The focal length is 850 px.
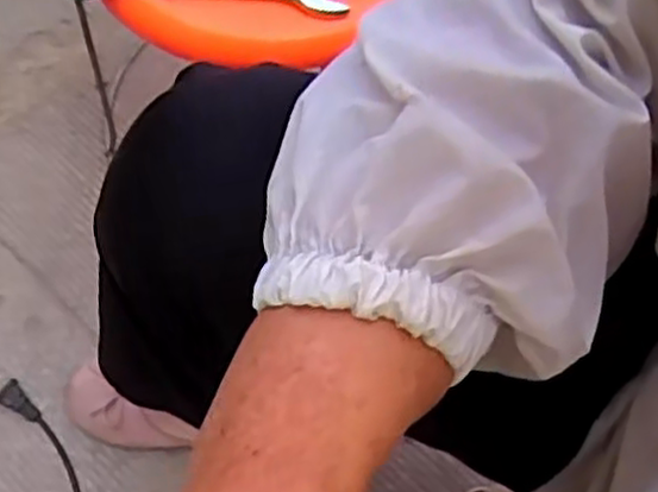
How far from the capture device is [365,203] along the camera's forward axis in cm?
24.2

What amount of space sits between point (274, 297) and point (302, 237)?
0.02 m

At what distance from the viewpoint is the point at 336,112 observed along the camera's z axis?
276mm

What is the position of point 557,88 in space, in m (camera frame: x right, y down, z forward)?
(0.066, -0.046, 0.258)

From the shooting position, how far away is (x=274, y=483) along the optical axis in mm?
211

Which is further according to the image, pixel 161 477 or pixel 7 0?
pixel 7 0

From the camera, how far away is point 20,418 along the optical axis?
2.373 feet

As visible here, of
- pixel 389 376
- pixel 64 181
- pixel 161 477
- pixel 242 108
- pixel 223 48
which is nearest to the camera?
pixel 389 376

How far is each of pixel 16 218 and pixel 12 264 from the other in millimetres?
48

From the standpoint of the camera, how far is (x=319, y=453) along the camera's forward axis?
8.44 inches

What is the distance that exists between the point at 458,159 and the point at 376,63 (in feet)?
0.17

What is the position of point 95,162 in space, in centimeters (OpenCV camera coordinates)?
(-23.5, -8.5, 83.5)

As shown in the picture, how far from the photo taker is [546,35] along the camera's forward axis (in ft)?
0.89

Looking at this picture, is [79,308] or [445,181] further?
[79,308]

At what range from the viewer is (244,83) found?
363 millimetres

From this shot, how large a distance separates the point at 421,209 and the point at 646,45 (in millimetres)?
94

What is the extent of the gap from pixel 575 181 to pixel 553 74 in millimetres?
32

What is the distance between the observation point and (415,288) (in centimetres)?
23.7

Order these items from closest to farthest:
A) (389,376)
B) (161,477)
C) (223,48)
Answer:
(389,376)
(223,48)
(161,477)

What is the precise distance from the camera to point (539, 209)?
0.793 ft

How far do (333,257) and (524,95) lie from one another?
0.07 meters

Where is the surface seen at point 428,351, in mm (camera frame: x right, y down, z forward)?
(27, 29, 240)

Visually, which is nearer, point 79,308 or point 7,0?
point 79,308
